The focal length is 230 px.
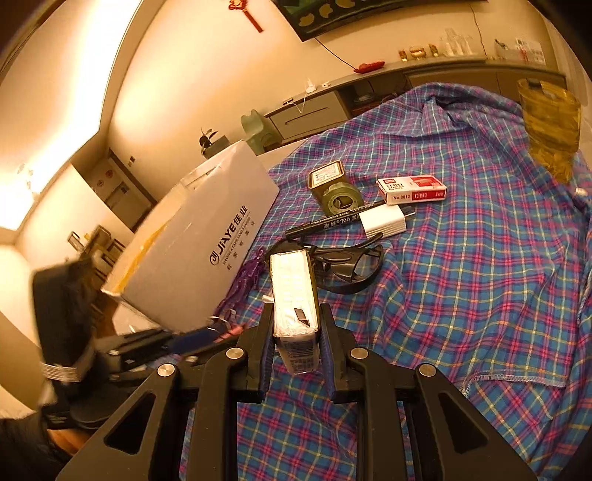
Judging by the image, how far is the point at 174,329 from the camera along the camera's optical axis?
8.39 inches

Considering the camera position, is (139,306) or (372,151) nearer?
(139,306)

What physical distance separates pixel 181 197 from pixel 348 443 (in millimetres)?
512

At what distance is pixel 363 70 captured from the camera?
3.613 feet

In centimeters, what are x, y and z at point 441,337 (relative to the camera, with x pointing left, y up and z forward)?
(-9.7, -5.8, 12.2)

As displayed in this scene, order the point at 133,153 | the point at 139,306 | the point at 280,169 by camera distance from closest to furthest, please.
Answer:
the point at 139,306, the point at 280,169, the point at 133,153

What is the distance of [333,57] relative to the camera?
121.4 cm

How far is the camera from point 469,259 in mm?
147

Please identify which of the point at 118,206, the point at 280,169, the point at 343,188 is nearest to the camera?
the point at 343,188

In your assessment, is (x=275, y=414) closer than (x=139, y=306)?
Yes

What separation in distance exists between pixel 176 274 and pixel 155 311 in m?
0.05

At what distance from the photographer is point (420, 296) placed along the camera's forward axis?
15.5 cm

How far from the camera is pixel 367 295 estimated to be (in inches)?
7.33

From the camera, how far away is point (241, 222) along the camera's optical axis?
0.32 m

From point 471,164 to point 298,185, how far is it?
276mm

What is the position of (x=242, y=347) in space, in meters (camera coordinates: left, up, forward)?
(0.021, -0.038, 0.083)

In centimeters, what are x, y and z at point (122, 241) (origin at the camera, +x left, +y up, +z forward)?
(341.8, 19.7, 350.2)

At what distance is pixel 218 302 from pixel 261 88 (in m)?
2.06

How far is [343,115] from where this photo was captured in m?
1.32

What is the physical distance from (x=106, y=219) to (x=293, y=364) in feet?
16.01

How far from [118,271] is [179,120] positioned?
2.81 m

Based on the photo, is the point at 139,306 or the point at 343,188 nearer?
the point at 139,306

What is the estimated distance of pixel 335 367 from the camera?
73 mm
